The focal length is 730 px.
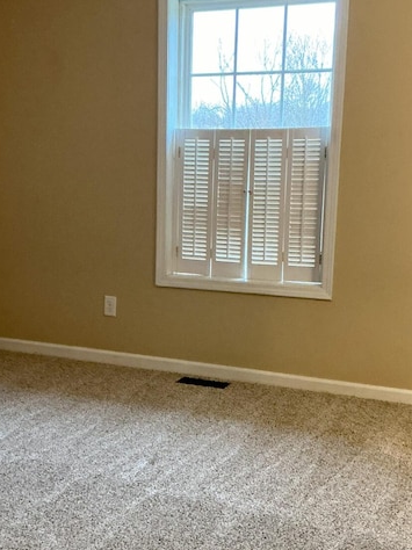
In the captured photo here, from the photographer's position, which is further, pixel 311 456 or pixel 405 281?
pixel 405 281

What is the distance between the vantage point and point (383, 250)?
149 inches

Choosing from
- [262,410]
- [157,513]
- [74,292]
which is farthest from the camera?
[74,292]

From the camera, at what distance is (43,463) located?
2860mm

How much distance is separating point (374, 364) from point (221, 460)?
1.22m

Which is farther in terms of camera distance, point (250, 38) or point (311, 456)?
point (250, 38)

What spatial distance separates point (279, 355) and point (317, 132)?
119 cm

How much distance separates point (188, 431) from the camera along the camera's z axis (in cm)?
328

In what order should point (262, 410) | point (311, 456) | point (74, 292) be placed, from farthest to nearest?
point (74, 292), point (262, 410), point (311, 456)

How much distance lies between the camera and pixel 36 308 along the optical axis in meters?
4.54

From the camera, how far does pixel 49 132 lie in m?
4.36

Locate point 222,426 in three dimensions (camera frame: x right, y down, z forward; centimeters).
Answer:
(7, 70, 336)

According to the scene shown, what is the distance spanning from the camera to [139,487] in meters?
2.68

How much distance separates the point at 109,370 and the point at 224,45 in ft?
6.26

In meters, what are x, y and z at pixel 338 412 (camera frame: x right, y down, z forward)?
(0.64, 0.68, 3.62)

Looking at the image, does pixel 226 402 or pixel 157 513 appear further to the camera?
pixel 226 402

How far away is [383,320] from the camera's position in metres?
3.81

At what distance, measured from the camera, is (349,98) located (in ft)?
12.3

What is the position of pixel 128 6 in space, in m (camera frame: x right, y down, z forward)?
(-0.43, -1.47, 4.10)

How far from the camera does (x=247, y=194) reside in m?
4.00

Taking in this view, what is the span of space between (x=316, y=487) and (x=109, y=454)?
845 mm

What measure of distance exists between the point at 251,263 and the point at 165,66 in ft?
3.83

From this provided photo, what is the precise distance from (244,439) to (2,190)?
2314mm
